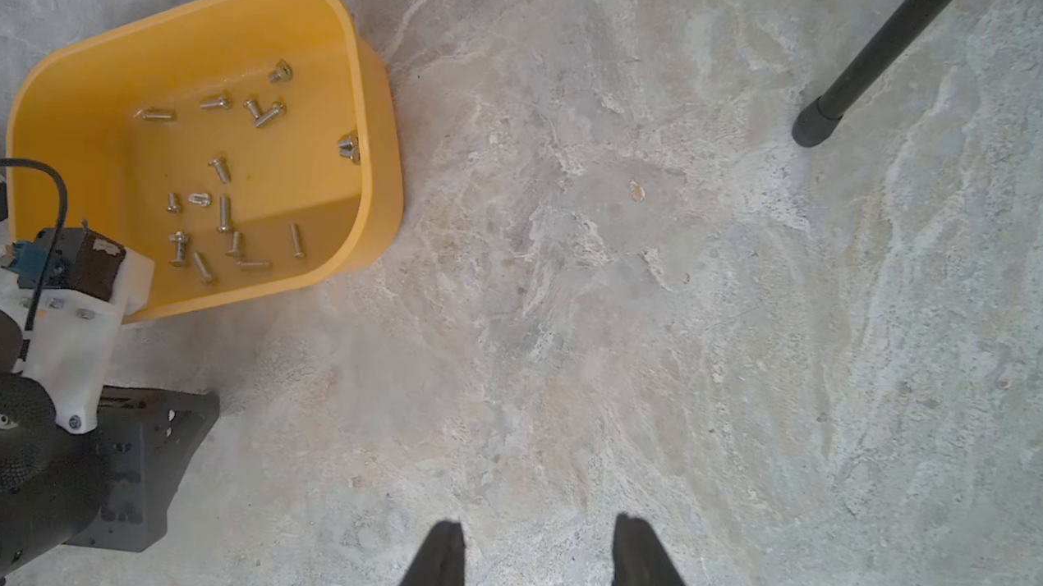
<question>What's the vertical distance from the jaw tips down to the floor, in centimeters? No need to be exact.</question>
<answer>23 cm</answer>
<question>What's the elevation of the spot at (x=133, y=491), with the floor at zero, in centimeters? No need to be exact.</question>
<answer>9 cm</answer>
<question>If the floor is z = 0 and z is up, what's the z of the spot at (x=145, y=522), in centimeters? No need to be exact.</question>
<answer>8 cm</answer>
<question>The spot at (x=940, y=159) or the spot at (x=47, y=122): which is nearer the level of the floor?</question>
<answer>the spot at (x=940, y=159)</answer>
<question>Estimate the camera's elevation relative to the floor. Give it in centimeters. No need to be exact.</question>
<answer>33 cm</answer>
